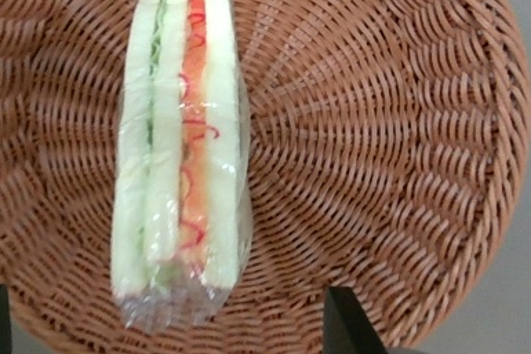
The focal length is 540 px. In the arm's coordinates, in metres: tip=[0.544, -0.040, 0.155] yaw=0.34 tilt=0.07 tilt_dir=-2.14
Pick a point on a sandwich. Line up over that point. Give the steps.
Sandwich: at (179, 154)
Going straight down, the gripper lands at: (182, 245)
Offset right in the picture ≈ -0.003 m
Offset up in the picture ≈ 0.029 m
Picture right, in the arm's axes = (cos(yaw), sin(yaw)) = (cos(0.34), sin(0.34)) = (0.943, 0.333)
Picture up, in the arm's axes = (-sin(yaw), cos(yaw)) = (-0.333, 0.943)
Move = offset right * picture right + offset up * picture up = -0.003 * (0.943, 0.333) + 0.029 * (-0.333, 0.943) = (-0.012, 0.026) m
New position = tip + move = (0.544, -0.040) + (-0.012, 0.026) = (0.532, -0.014) m
Distance to move = sqrt((-0.012)^2 + 0.026^2) = 0.029 m
Lined up before the move (within 0.02 m)? 0.029 >= 0.02, so no
